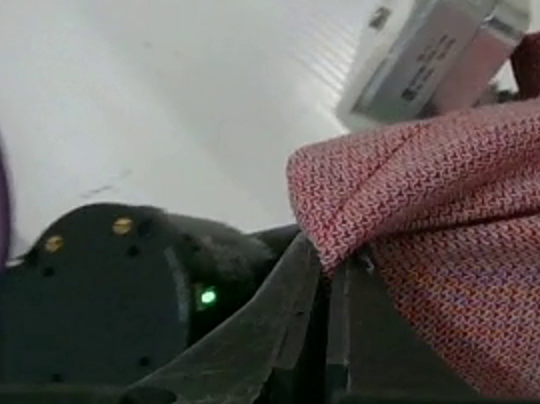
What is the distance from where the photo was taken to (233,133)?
20.61 inches

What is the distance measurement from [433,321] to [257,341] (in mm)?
52

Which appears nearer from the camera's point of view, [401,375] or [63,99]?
[401,375]

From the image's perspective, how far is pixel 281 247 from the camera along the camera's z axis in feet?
0.807

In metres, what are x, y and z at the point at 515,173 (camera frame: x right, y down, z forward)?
(0.045, -0.005, 0.144)

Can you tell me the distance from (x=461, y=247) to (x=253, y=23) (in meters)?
0.412

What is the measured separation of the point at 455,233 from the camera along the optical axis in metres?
0.139

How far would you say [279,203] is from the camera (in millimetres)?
505

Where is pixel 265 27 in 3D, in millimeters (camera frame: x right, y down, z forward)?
(-4, -116, 524)

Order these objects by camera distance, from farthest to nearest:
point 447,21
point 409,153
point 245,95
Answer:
1. point 245,95
2. point 447,21
3. point 409,153

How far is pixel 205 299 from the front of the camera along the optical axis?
18.8 cm

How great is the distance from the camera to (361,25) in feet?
1.636

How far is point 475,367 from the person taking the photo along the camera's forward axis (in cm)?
13.8

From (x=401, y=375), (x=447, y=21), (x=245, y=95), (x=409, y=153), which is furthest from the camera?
(x=245, y=95)

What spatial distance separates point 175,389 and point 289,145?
0.431m

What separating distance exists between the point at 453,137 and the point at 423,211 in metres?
0.014

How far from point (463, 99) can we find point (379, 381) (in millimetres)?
114

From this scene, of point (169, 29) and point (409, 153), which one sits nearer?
point (409, 153)

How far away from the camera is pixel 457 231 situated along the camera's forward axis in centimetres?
13.9

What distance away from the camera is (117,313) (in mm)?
193

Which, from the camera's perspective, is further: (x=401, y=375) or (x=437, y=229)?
(x=437, y=229)

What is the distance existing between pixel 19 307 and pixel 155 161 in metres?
0.339

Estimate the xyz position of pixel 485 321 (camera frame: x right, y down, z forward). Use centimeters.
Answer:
(3.8, 2.1, 13.9)
